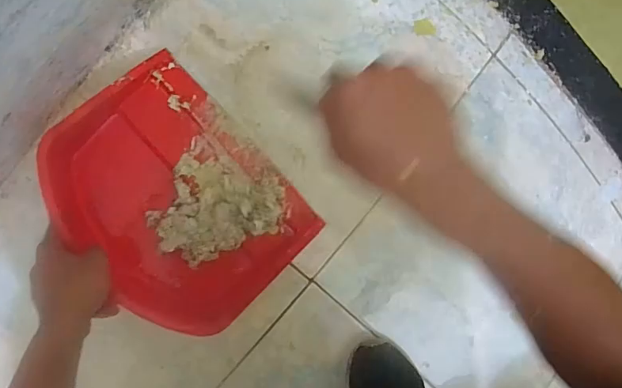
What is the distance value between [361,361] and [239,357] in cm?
15.1

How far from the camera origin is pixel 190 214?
1.749 ft

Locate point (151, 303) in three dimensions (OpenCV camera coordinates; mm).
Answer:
(-162, 110, 467)

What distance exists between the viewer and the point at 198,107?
1.792ft

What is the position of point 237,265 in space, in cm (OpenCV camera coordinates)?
(-8.2, 8.0, 53.4)

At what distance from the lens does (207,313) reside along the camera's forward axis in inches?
18.43

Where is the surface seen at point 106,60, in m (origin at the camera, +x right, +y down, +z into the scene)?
(-0.238, -0.171, 0.537)

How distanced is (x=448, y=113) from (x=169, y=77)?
360 mm

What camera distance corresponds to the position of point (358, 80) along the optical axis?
1.004 ft

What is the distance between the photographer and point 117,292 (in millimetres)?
470

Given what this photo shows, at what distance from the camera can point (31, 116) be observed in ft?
1.581

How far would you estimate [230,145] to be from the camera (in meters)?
0.552

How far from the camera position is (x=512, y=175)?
0.635 metres

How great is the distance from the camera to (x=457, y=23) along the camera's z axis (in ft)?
2.037
